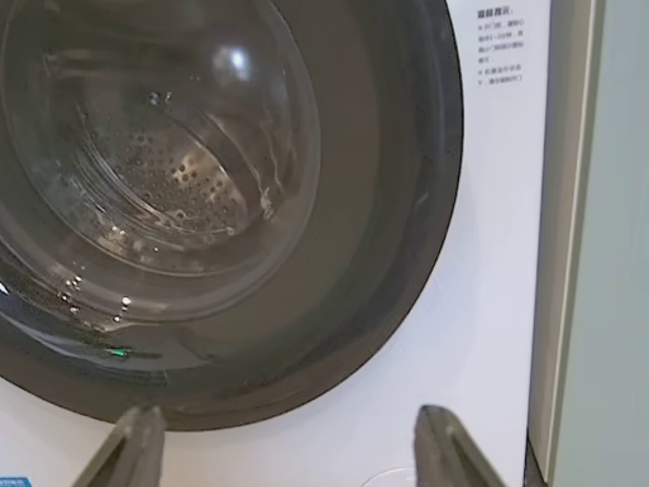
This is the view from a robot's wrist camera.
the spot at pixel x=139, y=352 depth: 549 millimeters
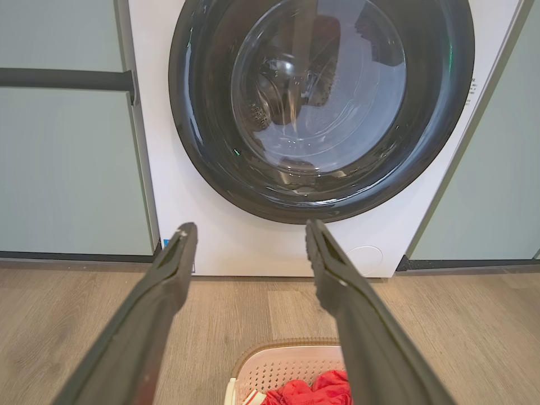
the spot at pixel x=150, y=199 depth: 573 millimeters
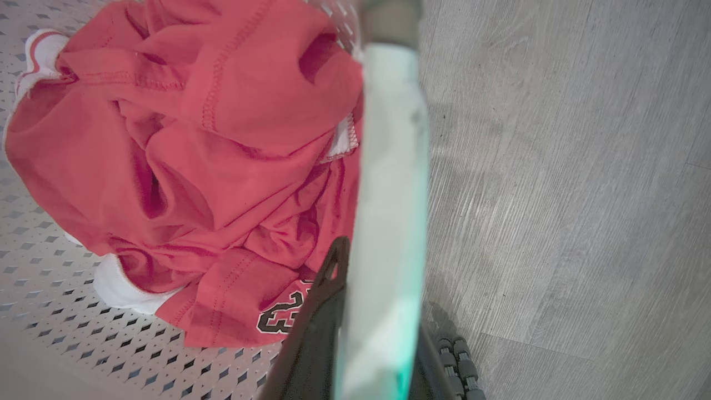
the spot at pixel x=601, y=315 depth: 407 millimeters
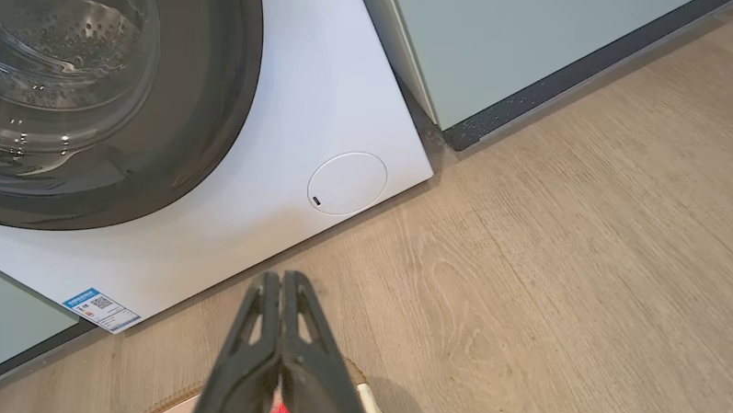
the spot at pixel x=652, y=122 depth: 651 millimeters
